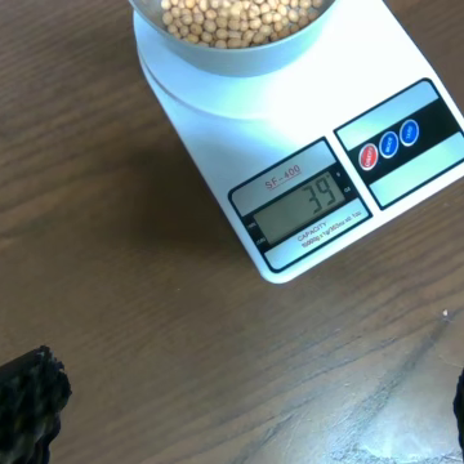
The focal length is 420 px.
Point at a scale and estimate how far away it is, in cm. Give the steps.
Position in the image: (365, 181)
Edge pixels: (194, 158), (404, 32)
Size in pixels = sqrt((404 - 194)**2 + (158 - 32)**2) = 245 px
Physical size ~ 14.9 cm
Depth = focal length * physical size / size in pixels = 420 * 14.9 / 245 = 25.5 cm
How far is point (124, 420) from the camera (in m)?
0.245
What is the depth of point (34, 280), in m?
0.262
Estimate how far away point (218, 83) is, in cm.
23.5
